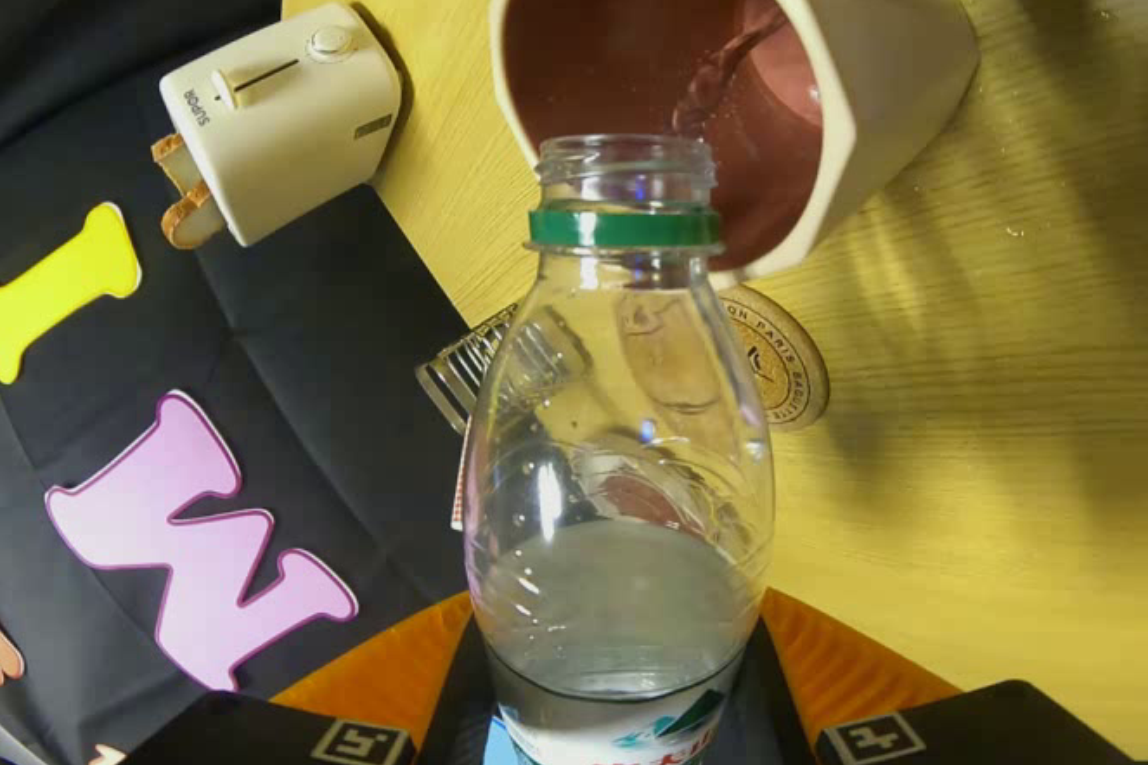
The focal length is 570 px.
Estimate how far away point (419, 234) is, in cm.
53.9
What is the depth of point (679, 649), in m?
0.091
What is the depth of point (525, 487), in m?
0.090
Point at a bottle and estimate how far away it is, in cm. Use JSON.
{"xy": [619, 502], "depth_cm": 8.8}
